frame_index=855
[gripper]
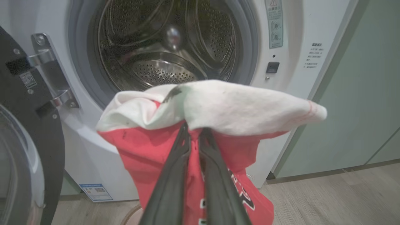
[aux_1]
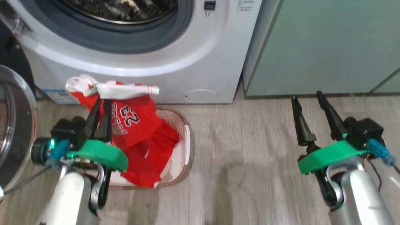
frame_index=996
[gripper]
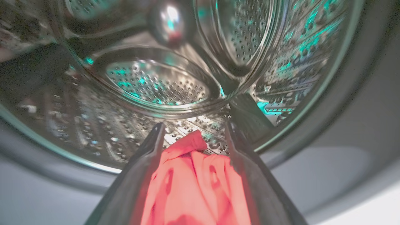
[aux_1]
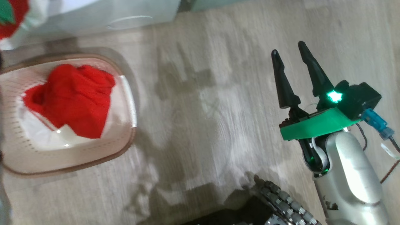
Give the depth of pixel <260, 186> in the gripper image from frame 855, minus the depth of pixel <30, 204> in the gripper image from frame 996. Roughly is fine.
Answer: 0.45 meters.
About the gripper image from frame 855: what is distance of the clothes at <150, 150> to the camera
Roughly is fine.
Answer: 0.10 meters.
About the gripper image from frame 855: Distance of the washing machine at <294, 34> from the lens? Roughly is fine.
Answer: 0.26 meters.
